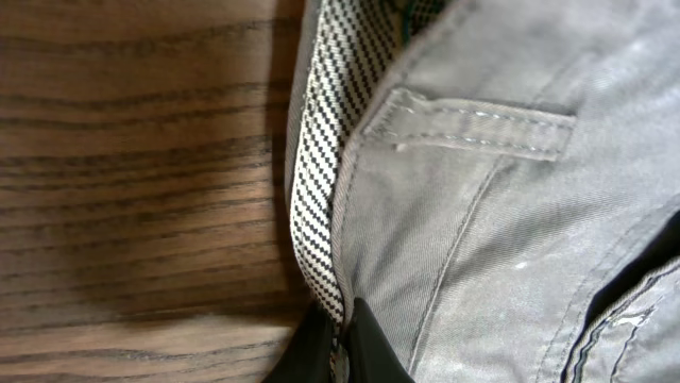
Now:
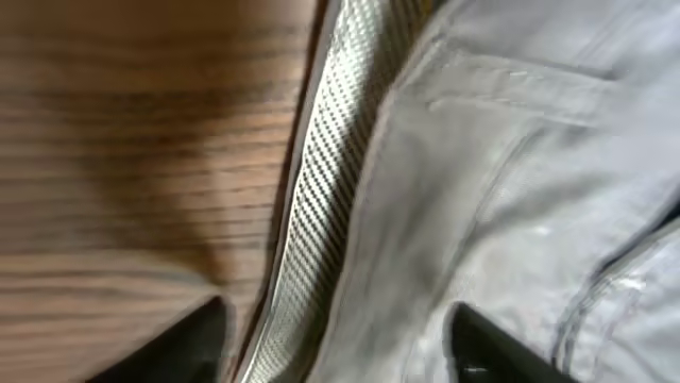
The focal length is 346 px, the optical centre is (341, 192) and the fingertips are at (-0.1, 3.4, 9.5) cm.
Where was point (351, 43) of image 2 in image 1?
[326, 102]
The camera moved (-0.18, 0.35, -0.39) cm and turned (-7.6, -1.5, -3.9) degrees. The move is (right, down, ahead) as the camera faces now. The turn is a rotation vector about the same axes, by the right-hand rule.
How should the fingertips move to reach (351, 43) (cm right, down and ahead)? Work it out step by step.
Same point in image 1: (326, 102)
Lens distortion: small
With the camera's turn undone = (326, 102) rotated by (7.6, 1.5, 3.9) degrees = (343, 50)
Parallax in x = 343 - 351 = -8 px, too small to triangulate
Depth by eye ~ 8.0 cm
Right of the camera = (x - centre x) * depth / focal length = (351 - 341) * 8.0 / 346 = 0.2 cm
Down from the camera = (y - centre y) * depth / focal length = (43 - 192) * 8.0 / 346 = -3.4 cm
From the fingertips = (right, down, depth) - fingertips = (0.2, -3.4, 8.0) - (-0.1, 3.4, 9.5) = (0.3, -6.8, -1.5) cm
Would closing now pinch that exact spot? no
